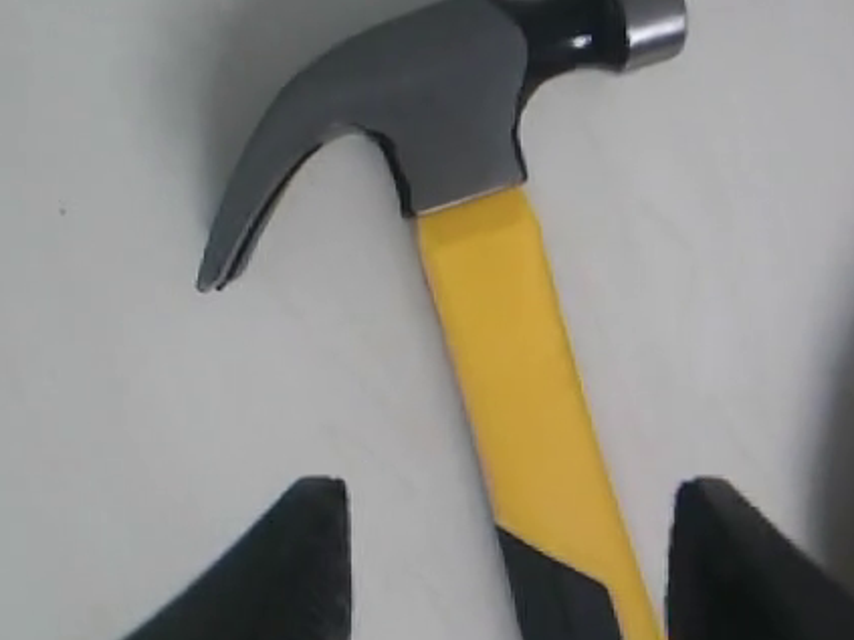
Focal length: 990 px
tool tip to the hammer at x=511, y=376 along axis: 0.08 meters
